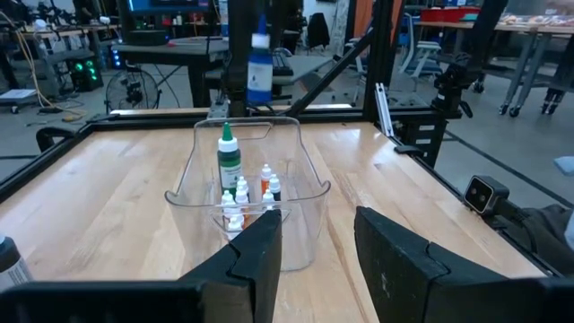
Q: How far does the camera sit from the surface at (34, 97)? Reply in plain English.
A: From the viewpoint of this photo, the surface at (34, 97) is 11.8 feet away.
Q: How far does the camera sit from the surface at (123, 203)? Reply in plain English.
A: From the viewpoint of this photo, the surface at (123, 203) is 1.5 feet away.
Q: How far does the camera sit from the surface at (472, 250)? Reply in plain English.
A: From the viewpoint of this photo, the surface at (472, 250) is 1.2 feet away.
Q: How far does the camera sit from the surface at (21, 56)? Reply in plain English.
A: From the viewpoint of this photo, the surface at (21, 56) is 11.8 feet away.
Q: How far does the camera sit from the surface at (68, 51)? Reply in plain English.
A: From the viewpoint of this photo, the surface at (68, 51) is 12.2 feet away.
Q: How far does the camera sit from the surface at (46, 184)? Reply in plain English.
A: From the viewpoint of this photo, the surface at (46, 184) is 1.6 feet away.
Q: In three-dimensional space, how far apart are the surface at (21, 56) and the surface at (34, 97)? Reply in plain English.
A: Going straight from the surface at (21, 56) to the surface at (34, 97) covers 1.8 feet.
